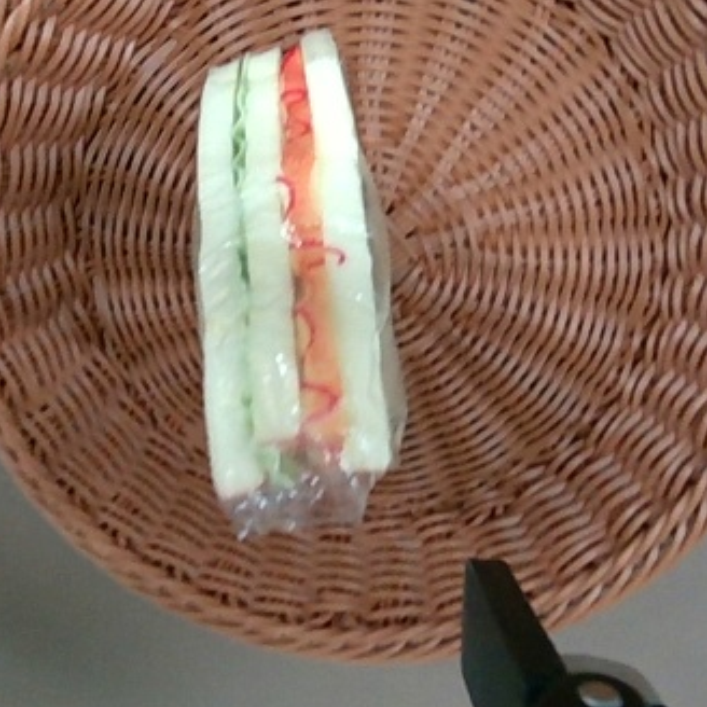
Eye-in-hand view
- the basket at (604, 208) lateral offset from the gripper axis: right: 12.6 cm
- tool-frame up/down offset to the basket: up: 6.4 cm
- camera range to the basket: 29.6 cm
